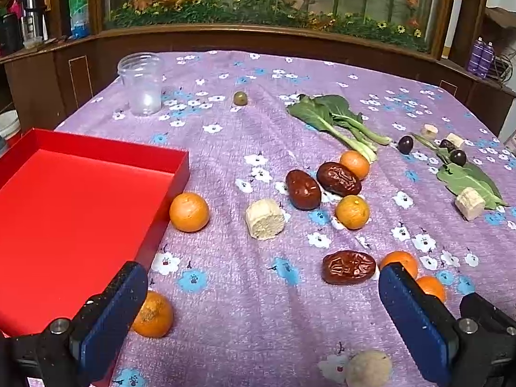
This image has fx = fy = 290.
Question: Determine if the red tray located at (42, 232) sits right or left of the orange located at (190, 213) in the picture.
Options: left | right
Answer: left

Question: Which direction, right or left, would a robot push the orange located at (190, 213) to get it to the tangerine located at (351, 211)?
Options: left | right
Answer: right

Question: Is the orange located at (190, 213) over 0.02 metres wide?
Options: Yes | No
Answer: Yes

